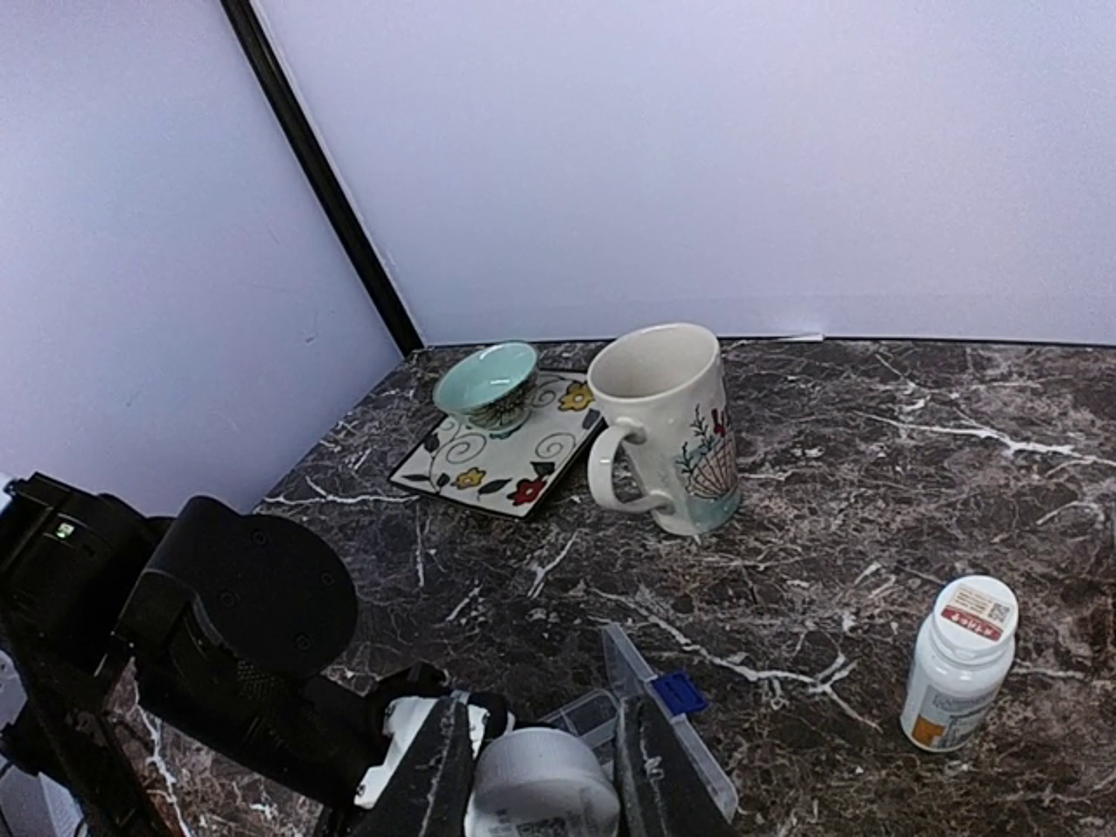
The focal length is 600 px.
Operator: To slide the white bottle cap located at (973,623) horizontally in the image until it touches the cream mug, which way does the white bottle cap located at (973,623) move, right or left?
Robot: left
Operator: After a horizontal flip of the image, would the white bottle cap located at (973,623) sit on the left side of the cream mug?
Robot: yes
Operator: If a depth map placed the white bottle cap located at (973,623) at the distance where the cream mug really is, would the mapped distance for the white bottle cap located at (973,623) be too high or too low?
Robot: too high
Operator: Leaving out the nearer of the white bottle cap located at (973,623) and the cream mug to the camera, is the white bottle cap located at (973,623) the one left?
Robot: no
Operator: After applying np.flipud to the image, which would appear higher, the white bottle cap located at (973,623) or the cream mug?
Robot: the white bottle cap
